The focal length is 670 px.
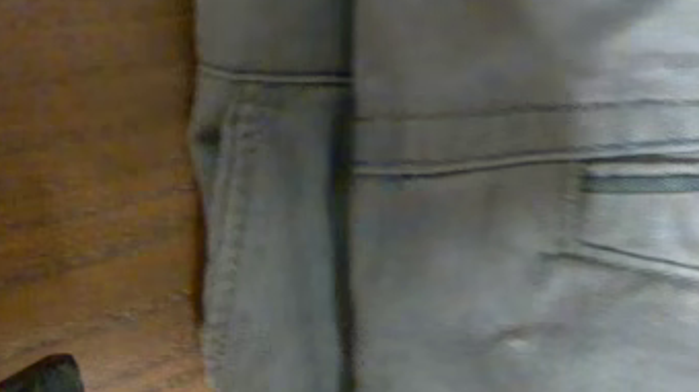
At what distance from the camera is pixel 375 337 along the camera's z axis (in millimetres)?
141

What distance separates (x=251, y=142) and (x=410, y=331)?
5.1cm

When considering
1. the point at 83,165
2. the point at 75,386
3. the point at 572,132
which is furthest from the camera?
the point at 572,132

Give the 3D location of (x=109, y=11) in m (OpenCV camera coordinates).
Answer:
(-0.043, -0.034, 0.122)

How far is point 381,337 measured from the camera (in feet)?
0.462

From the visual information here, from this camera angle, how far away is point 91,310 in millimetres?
125

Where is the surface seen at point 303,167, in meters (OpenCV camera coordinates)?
(-0.009, -0.006, 0.136)

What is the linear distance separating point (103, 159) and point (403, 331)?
0.068 meters

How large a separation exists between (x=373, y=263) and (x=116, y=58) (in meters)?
0.063

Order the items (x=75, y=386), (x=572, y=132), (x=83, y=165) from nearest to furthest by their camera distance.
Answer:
(x=75, y=386)
(x=83, y=165)
(x=572, y=132)

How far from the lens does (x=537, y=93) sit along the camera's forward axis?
0.466ft

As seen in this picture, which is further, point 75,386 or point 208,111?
point 208,111

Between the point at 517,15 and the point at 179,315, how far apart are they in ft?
0.303

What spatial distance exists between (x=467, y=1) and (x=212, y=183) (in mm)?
64

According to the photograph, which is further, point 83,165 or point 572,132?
point 572,132

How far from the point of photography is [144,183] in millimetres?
128

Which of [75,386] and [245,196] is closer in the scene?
[75,386]

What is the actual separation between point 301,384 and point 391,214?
0.040 metres

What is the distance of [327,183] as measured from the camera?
0.457ft

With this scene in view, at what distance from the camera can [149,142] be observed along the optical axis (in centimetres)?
12.8

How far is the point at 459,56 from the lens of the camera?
136 millimetres

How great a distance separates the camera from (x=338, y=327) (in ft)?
0.470

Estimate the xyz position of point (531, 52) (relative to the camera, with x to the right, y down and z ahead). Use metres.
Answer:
(0.040, -0.031, 0.141)
